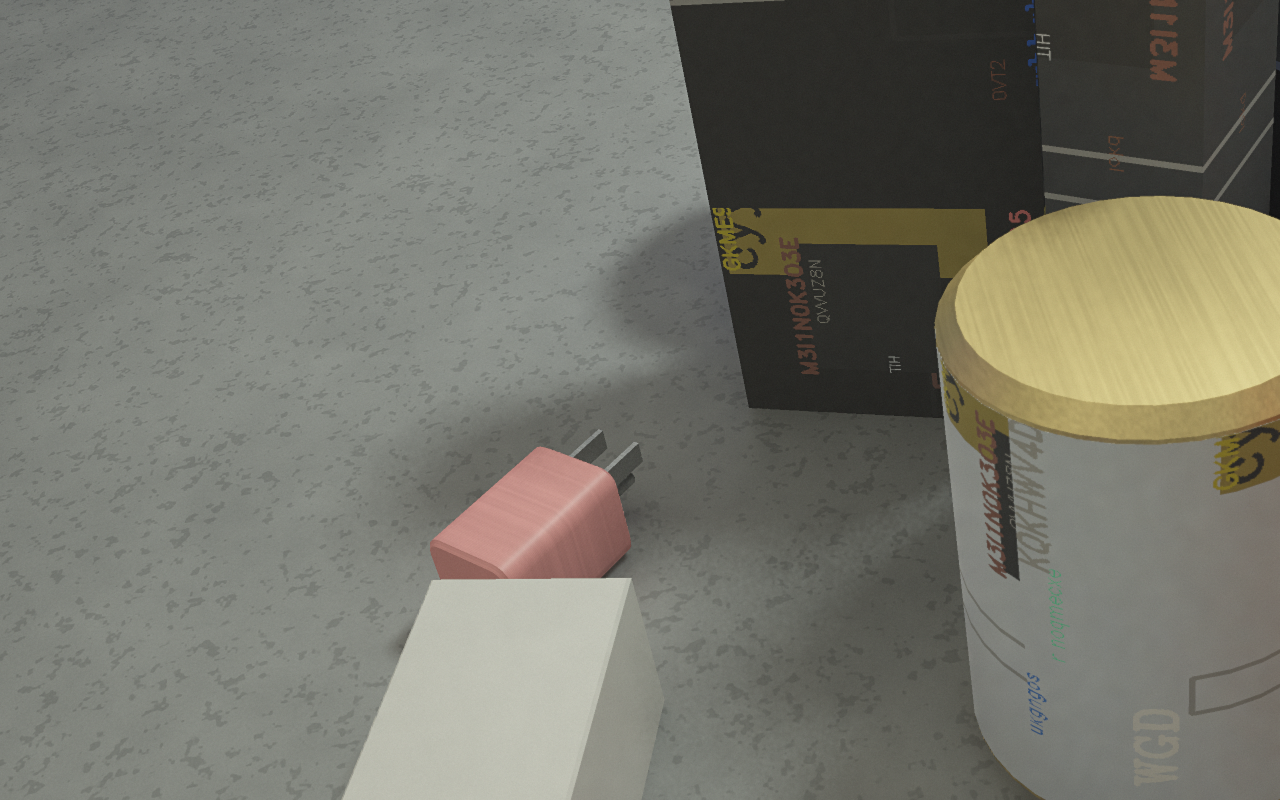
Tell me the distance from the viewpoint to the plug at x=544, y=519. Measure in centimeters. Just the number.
39.3

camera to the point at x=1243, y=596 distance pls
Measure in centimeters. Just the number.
27.8

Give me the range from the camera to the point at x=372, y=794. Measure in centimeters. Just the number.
31.5

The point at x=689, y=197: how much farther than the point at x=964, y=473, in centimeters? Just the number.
27.3

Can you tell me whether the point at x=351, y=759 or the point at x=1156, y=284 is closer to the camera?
point at x=1156, y=284

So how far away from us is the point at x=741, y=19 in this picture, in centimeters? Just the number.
38.3

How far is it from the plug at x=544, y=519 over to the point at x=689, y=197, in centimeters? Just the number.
20.6

